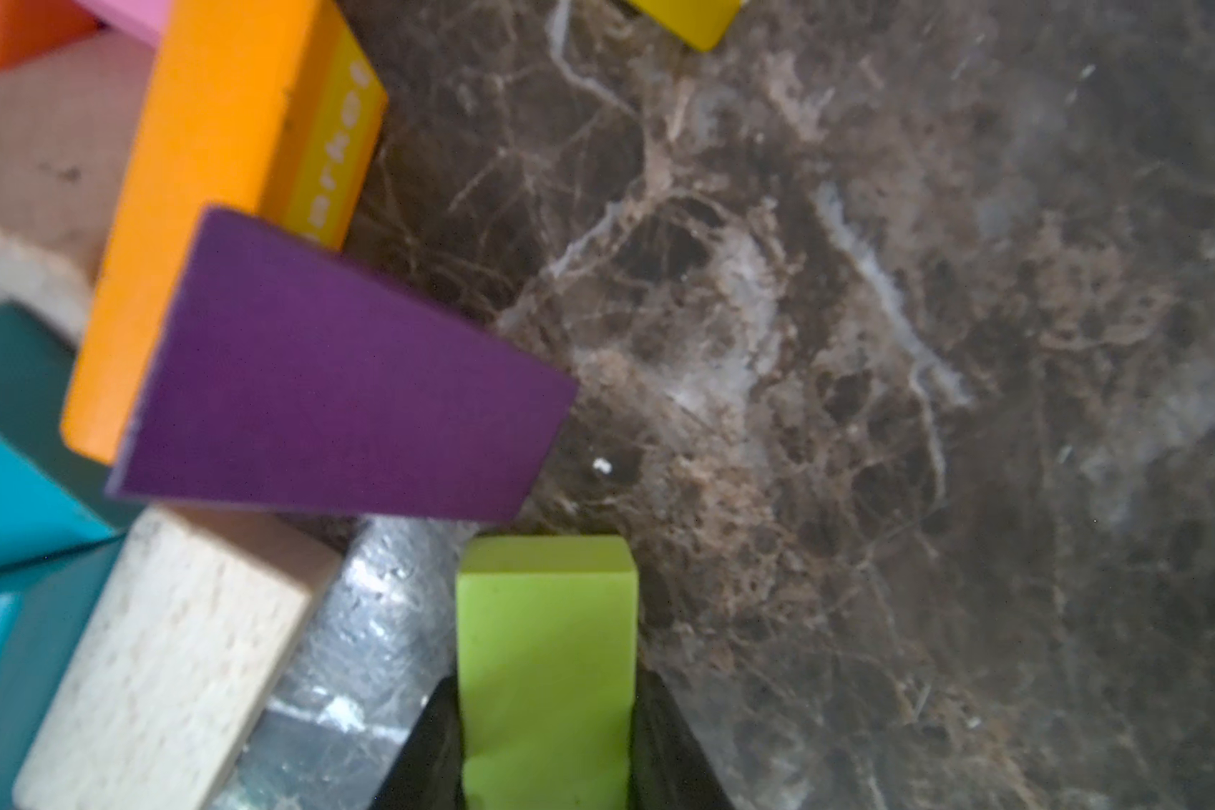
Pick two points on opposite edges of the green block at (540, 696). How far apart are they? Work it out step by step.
Physical size: about 3.0 cm
Endpoints: (459, 696), (634, 696)
Size in the image = 634 - 459 = 175 px
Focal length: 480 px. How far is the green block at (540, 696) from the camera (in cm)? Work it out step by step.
Depth = focal length * physical size / size in the image = 480 * 3.0 / 175 = 8.2 cm
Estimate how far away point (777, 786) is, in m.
0.104
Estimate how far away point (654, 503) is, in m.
0.092
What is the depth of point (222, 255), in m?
0.044
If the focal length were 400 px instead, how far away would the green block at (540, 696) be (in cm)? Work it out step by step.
Depth = focal length * physical size / size in the image = 400 * 3.0 / 175 = 6.9 cm
